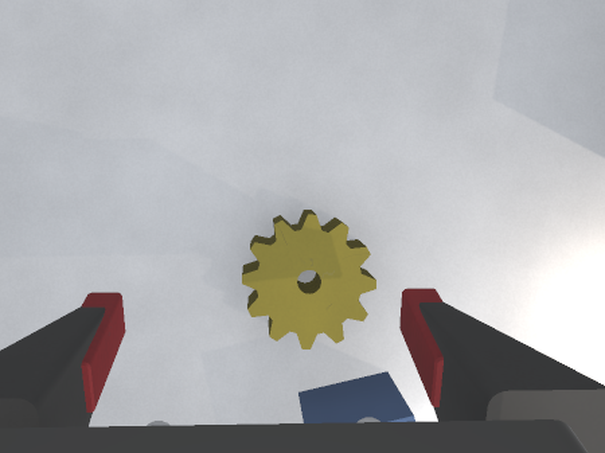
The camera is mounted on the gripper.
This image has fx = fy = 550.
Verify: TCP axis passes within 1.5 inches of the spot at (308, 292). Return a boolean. True
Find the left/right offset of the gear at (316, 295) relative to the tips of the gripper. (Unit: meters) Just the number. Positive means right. 0.017
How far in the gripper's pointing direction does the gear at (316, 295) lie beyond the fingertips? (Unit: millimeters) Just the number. 20
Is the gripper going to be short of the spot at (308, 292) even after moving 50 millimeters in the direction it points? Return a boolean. False
